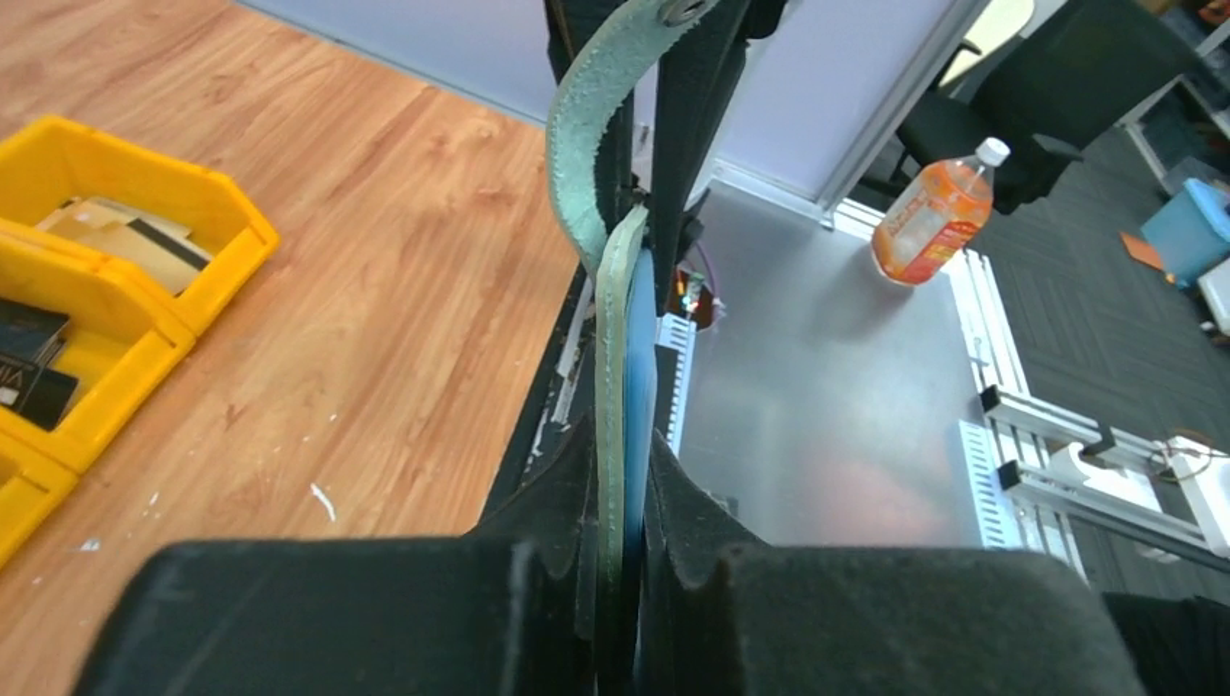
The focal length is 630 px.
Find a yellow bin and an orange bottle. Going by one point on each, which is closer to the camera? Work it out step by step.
Yellow bin: at (65, 160), depth ≈ 50.4 cm
Orange bottle: at (937, 216), depth ≈ 77.0 cm
Comparison: 50.4 < 77.0
Answer: yellow bin
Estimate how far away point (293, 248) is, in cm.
57.9
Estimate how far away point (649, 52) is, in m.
0.104
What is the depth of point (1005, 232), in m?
2.887
